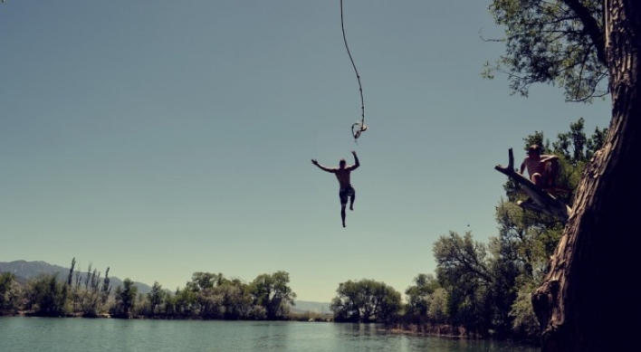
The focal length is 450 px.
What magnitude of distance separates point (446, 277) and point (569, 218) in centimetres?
4910

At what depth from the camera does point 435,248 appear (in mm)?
51406

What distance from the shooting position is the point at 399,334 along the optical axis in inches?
2474

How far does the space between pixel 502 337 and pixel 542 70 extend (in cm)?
4468

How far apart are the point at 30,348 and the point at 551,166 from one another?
4223cm

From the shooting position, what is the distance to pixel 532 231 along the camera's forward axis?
40875 millimetres

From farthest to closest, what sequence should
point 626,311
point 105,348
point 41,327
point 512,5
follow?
1. point 41,327
2. point 105,348
3. point 512,5
4. point 626,311

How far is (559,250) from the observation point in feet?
16.6

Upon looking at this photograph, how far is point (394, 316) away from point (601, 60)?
72184 millimetres

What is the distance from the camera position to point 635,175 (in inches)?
183

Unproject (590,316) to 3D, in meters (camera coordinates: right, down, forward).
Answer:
(2.69, 1.40, 4.50)

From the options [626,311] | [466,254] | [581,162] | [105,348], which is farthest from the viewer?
[466,254]

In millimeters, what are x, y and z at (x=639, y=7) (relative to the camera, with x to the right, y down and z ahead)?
(3780, -1995, 5355)

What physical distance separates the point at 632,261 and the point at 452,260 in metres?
49.0

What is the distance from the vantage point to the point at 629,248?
14.9ft

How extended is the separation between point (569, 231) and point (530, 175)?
3.87m

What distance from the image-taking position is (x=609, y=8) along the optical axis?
18.8ft

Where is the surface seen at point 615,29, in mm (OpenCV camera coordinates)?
(3585, -1784, 5500)

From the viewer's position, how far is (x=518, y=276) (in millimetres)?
45125

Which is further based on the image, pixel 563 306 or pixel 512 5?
pixel 512 5

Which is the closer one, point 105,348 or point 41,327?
point 105,348

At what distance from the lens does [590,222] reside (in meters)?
4.70

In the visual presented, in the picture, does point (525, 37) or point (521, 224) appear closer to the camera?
point (525, 37)
